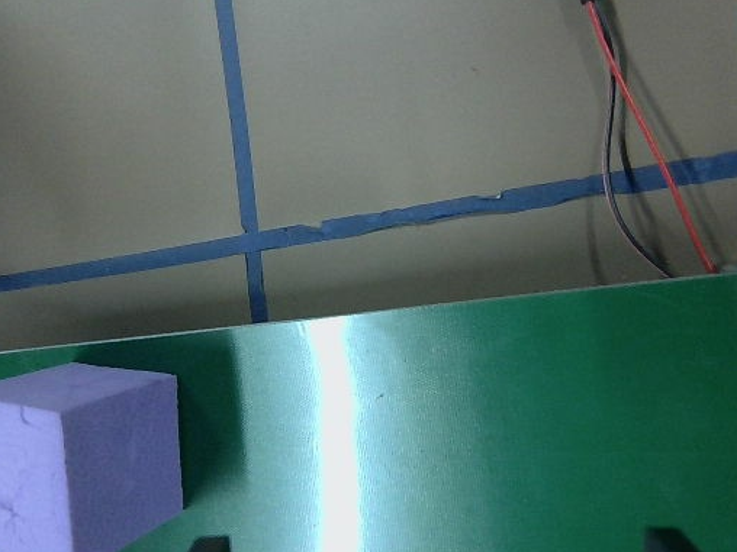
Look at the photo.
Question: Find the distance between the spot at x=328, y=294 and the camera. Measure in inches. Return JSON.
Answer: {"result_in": 13.2}

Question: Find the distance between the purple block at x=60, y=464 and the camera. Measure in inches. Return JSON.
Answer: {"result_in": 9.4}

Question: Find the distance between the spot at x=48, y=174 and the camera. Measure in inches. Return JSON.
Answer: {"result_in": 16.5}

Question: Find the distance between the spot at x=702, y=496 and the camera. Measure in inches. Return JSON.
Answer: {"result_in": 7.8}

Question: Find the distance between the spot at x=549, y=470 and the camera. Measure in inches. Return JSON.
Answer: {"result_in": 8.6}

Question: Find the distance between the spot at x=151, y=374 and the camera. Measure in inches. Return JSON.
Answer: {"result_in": 11.2}

